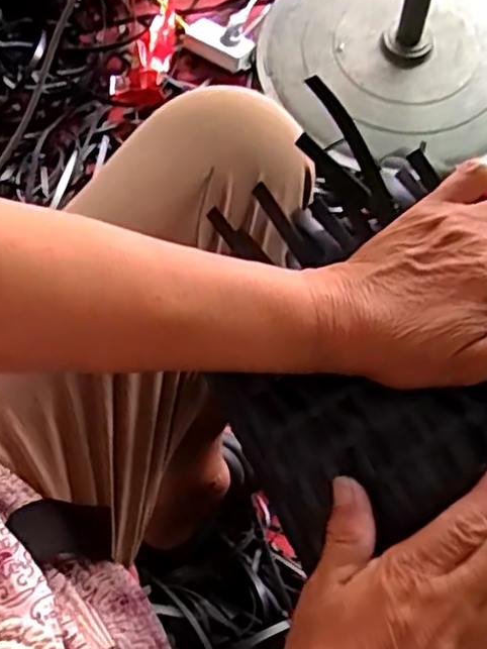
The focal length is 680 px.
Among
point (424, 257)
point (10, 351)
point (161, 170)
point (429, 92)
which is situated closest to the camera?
point (10, 351)

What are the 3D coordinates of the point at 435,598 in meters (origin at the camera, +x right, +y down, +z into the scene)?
(0.087, 0.123, 0.302)

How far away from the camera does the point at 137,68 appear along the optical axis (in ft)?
3.38

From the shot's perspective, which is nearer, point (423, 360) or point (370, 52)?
point (423, 360)

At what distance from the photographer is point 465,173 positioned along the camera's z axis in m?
0.36

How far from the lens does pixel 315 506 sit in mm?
377

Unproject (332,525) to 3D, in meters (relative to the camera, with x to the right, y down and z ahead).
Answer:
(0.044, 0.099, 0.333)

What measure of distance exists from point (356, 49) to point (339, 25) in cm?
5.1

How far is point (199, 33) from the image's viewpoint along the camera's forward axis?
1.10m

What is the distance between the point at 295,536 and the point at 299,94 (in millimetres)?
847

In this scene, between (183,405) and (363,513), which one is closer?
(363,513)

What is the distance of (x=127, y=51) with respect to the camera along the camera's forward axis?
108.1 centimetres

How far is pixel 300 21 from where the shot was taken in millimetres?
1091

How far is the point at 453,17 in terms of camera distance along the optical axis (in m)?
1.08

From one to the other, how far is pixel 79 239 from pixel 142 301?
40mm

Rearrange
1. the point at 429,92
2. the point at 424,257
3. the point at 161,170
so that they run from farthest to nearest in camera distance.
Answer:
the point at 429,92, the point at 161,170, the point at 424,257

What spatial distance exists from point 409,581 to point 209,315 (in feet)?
0.51

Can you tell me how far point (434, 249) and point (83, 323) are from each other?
0.17 metres

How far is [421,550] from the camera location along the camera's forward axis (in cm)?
31.4

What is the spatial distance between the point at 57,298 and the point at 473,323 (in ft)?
0.63

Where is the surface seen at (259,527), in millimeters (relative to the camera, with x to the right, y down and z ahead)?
(18, 238, 787)

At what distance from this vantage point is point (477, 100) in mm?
1042

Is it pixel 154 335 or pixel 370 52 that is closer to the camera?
pixel 154 335
